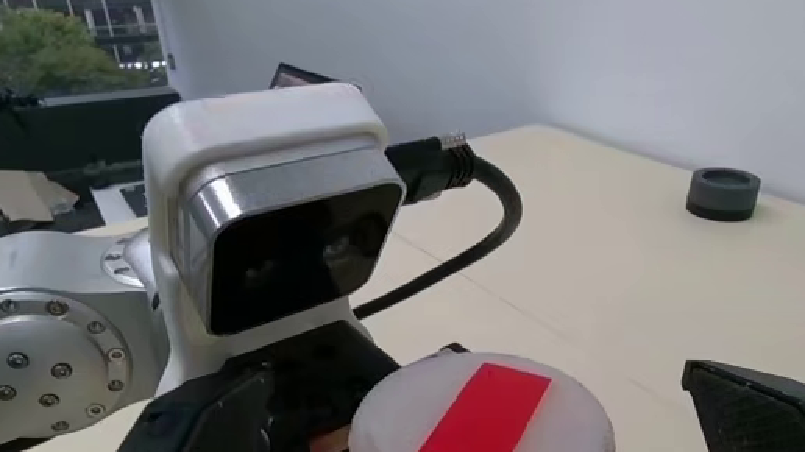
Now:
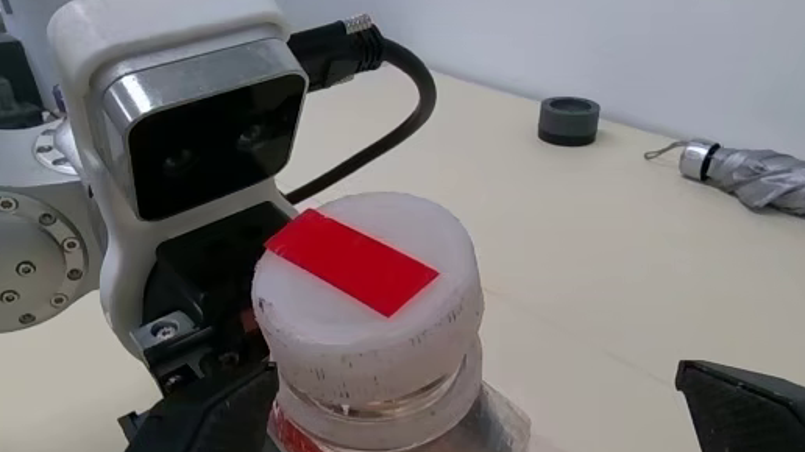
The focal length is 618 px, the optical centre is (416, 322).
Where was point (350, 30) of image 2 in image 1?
moved
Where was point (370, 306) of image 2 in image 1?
moved
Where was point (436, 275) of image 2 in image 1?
moved
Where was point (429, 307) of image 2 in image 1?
moved
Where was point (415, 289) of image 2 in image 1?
moved
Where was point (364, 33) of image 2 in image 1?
moved
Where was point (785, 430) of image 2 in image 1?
on the gripper
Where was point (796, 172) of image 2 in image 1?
out of view
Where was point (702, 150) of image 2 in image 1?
out of view
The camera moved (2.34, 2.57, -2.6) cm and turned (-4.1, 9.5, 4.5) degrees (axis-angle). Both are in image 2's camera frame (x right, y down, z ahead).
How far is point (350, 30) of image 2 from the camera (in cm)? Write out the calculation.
Match in image 1: it moved, so can't triangulate
Depth ≈ 16.3 cm
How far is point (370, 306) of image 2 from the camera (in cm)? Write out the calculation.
Match in image 1: it moved, so can't triangulate
Depth ≈ 10.6 cm
